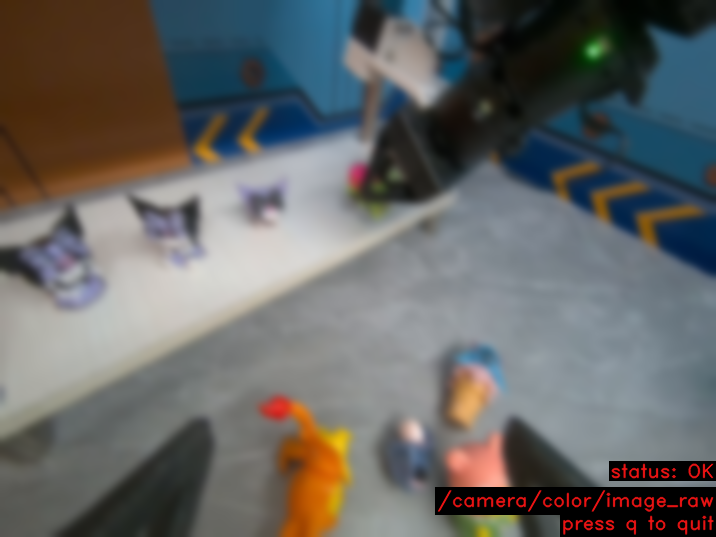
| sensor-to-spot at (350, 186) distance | 32 cm |
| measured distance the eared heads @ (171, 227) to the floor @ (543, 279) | 44 cm |
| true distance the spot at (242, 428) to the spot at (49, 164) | 45 cm |
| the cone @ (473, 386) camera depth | 26 cm |
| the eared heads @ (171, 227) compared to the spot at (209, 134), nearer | the eared heads @ (171, 227) |
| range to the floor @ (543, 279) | 42 cm |
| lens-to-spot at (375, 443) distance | 25 cm |
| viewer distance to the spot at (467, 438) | 26 cm |
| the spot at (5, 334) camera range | 21 cm |
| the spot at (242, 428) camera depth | 25 cm |
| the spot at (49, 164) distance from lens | 41 cm |
